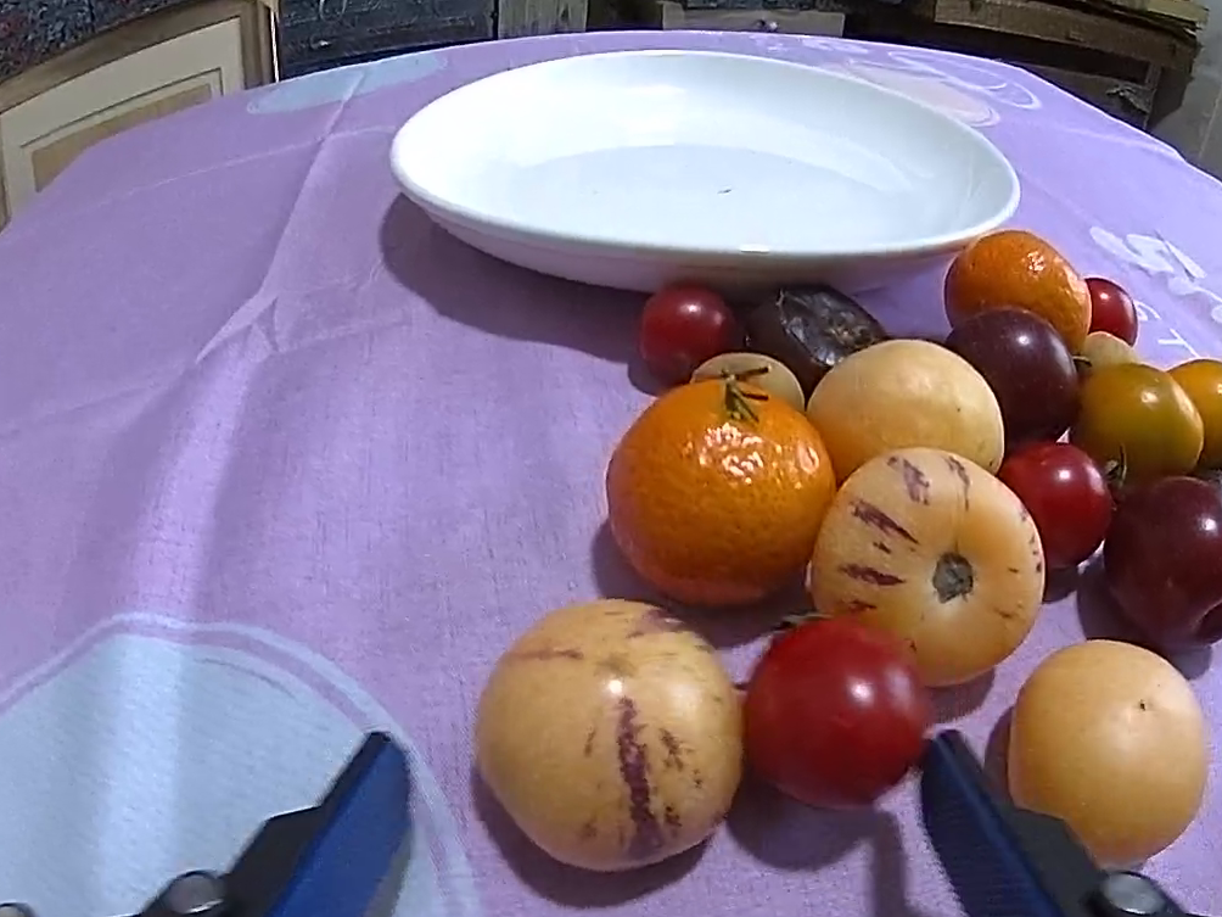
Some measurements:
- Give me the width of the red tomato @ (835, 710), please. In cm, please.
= 2.9
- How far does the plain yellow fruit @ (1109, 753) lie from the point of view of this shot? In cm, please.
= 10.7
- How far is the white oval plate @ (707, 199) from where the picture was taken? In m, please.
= 0.280
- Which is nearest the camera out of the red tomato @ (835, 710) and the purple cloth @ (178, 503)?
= red tomato
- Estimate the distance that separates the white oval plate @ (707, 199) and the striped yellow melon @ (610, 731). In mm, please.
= 242
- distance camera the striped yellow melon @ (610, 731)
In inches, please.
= 4.1
